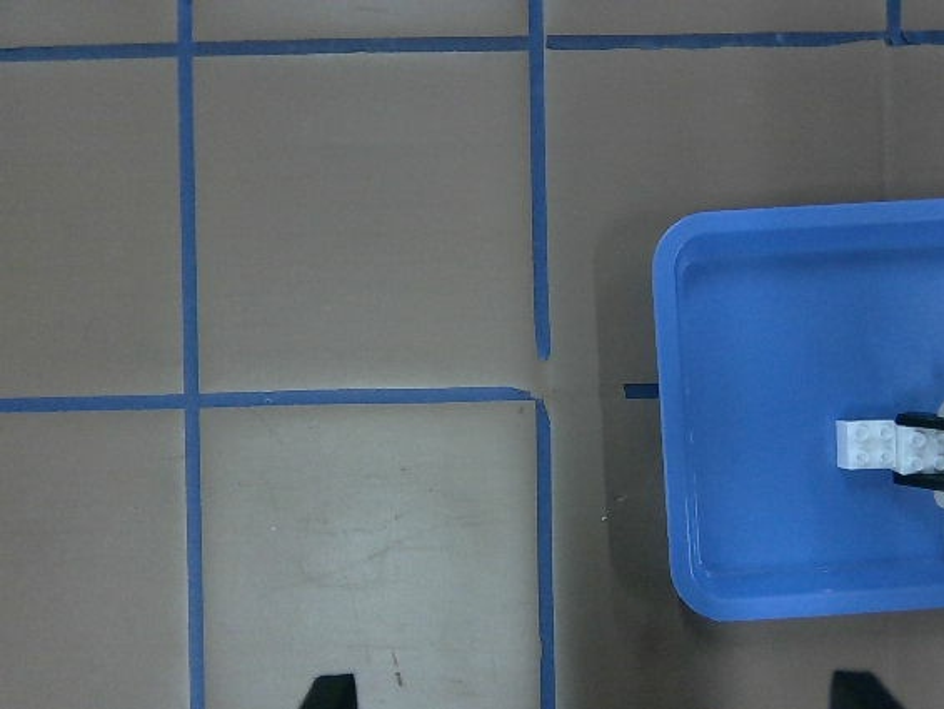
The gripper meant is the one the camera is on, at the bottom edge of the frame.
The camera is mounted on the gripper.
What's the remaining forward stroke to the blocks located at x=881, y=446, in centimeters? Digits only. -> 35.7
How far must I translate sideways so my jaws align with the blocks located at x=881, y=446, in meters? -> right 0.213
